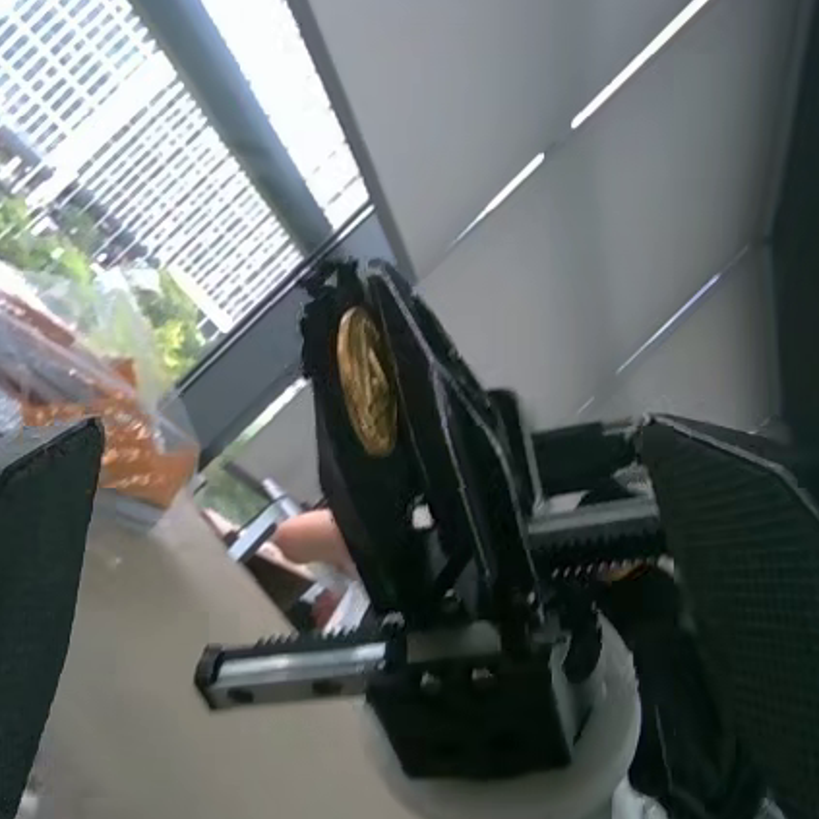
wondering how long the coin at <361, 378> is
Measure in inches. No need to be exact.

1 inch

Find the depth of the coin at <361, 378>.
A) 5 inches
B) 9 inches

A

